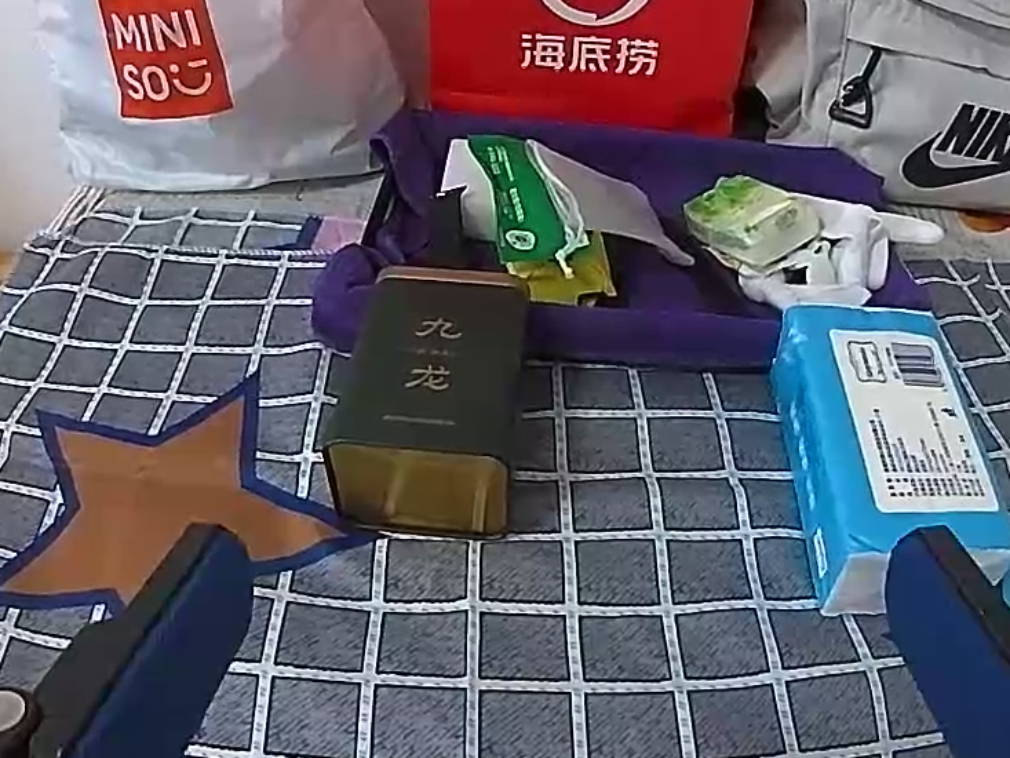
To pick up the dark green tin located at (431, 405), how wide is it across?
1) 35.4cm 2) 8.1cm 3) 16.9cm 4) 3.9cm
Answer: 2) 8.1cm
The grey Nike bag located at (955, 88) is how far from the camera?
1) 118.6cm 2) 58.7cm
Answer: 2) 58.7cm
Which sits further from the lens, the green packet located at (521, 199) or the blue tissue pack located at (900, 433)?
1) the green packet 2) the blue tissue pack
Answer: 1) the green packet
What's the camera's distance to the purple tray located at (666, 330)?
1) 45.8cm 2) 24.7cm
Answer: 1) 45.8cm
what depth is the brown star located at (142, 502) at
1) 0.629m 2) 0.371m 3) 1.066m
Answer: 2) 0.371m
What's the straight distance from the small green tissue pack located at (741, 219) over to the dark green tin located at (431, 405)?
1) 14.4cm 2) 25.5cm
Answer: 2) 25.5cm
